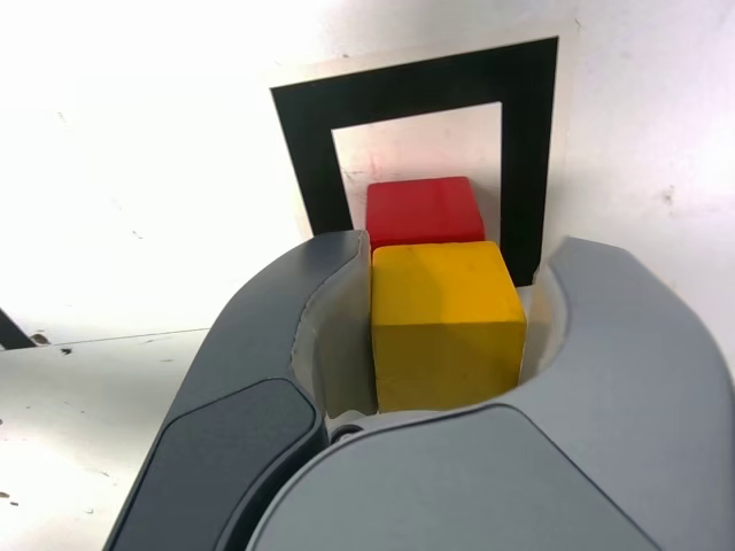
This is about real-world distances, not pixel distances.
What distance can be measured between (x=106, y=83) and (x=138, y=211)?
0.052m

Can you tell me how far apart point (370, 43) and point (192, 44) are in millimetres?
59

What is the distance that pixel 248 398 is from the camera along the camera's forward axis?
72mm

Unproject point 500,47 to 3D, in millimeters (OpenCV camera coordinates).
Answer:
(44, -75, 145)

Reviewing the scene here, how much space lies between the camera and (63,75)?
0.505 ft

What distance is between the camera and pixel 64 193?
0.602 feet

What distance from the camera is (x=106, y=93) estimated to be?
0.517 ft

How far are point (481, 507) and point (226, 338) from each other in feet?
0.175

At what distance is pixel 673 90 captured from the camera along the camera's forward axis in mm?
152

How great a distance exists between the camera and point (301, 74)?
0.152 m

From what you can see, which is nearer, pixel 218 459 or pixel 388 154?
pixel 218 459

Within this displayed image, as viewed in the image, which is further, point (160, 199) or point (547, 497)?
point (160, 199)

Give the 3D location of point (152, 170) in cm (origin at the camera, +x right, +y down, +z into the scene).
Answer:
(-8.4, -4.2, 17.6)

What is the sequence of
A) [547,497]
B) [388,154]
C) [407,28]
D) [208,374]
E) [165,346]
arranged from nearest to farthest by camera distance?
[547,497], [208,374], [407,28], [388,154], [165,346]

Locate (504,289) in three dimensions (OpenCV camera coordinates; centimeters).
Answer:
(3.7, 0.4, 11.9)

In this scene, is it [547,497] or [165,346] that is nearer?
[547,497]

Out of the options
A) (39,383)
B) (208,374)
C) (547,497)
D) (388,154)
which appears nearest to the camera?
(547,497)

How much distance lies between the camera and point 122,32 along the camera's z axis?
14.5 centimetres

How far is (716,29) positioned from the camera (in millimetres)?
141

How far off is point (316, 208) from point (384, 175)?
1.24 inches

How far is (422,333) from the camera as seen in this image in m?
0.113

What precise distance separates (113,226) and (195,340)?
74 mm

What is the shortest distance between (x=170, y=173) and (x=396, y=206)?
91 mm
